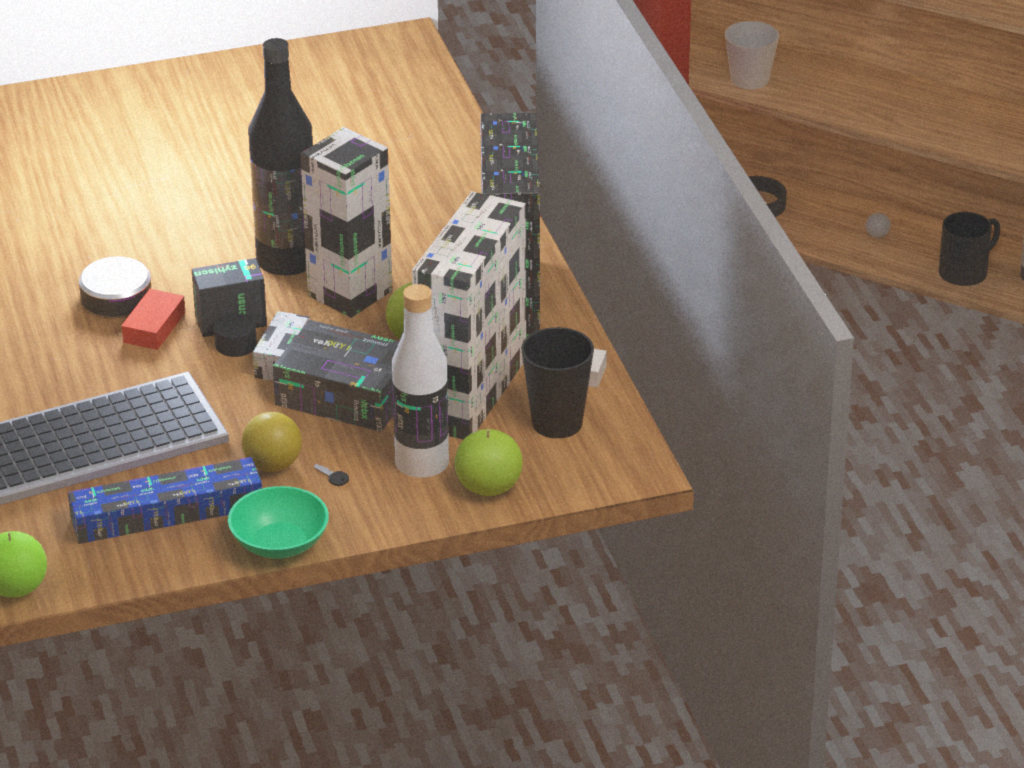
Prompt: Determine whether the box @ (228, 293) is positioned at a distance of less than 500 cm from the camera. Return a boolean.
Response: True

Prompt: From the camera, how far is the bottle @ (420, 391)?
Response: 363 cm.

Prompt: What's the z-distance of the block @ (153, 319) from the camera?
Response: 391 cm.

